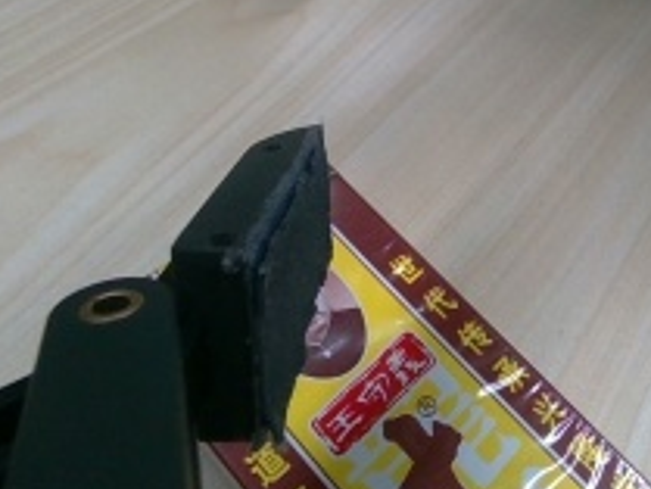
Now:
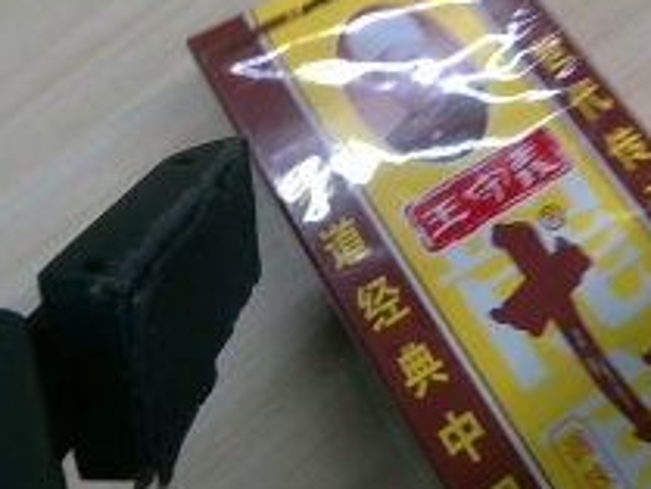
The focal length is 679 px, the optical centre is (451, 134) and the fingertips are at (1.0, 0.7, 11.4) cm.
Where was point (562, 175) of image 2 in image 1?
[429, 369]
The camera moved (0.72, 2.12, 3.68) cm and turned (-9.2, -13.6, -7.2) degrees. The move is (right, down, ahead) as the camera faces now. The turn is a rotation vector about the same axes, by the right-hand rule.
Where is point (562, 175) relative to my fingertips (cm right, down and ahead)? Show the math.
Match in image 1: (429, 369)
Lens distortion: small
With the camera's turn undone = (429, 369) rotated by (9.2, 13.6, 7.2) degrees = (567, 260)
Disparity in y = 260 - 175 = 85 px
Pixels from centre = 260 - 134 = 126 px
Depth = (focal length * move down - pixels from centre * move ahead) / disparity = (679 * 2.12 - 126 * 3.68) / 85 = (1439.48 - 463.68) / 85 = 975.8 / 85 = 11.5 cm
Right of the camera = (x - centre x) * depth / focal length = (562 - 451) * 11.5 / 679 = 1.9 cm
Down from the camera = (y - centre y) * depth / focal length = (175 - 134) * 11.5 / 679 = 0.7 cm
Offset = (right, down, depth) - fingertips = (1.9, 0.7, 11.5) - (1.0, 0.7, 11.4) = (0.9, 0.0, 0.1) cm
Between the fingers? yes
